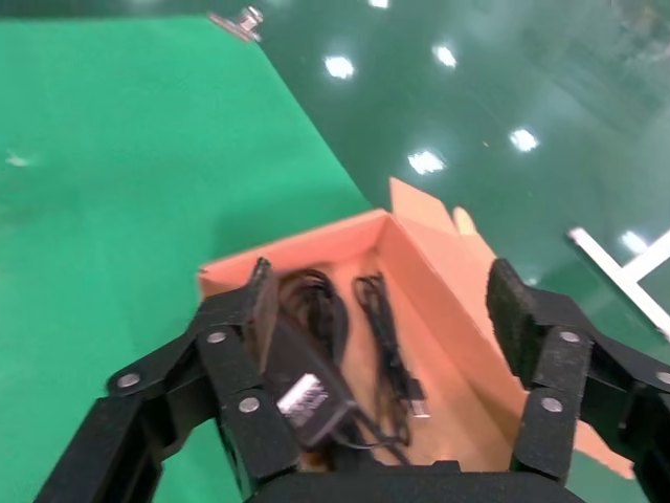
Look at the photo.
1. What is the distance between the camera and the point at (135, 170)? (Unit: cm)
It's about 46 centimeters away.
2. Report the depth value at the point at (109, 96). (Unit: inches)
Depth: 20 inches.
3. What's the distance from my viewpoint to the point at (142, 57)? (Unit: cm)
57 centimeters, roughly.
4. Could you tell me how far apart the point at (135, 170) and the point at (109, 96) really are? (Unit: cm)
Around 12 centimeters.
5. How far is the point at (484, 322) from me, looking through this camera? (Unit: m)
Looks like 0.39 meters.
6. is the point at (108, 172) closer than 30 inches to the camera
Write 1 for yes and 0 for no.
1
